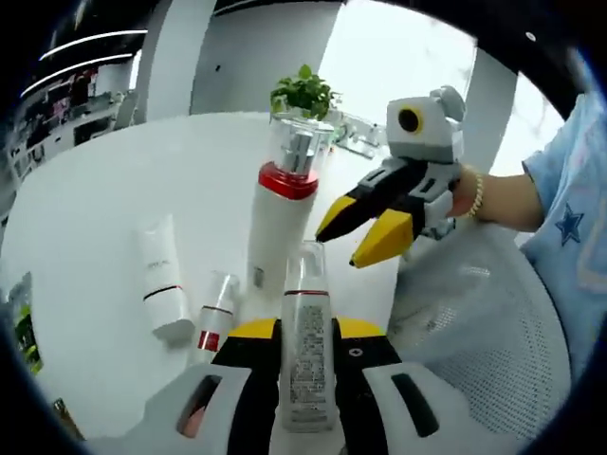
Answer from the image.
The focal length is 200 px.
### Distance to the spot at pixel (211, 155) exceeds distance to the spot at pixel (277, 223) by how much (cm)?
About 31.0 cm

### Give the depth of the spot at pixel (229, 134) relative to the camera. In cm, please.
About 66.1 cm

### Of the two, the spot at pixel (389, 98) and the spot at pixel (389, 171), which is closest to the camera?
The spot at pixel (389, 171)

### Give the depth of the spot at pixel (379, 122) relative to the camera. In cm, please.
About 204.9 cm

### Between the spot at pixel (277, 223) and the spot at pixel (389, 98), what's the distance (cm)?
About 246.8 cm

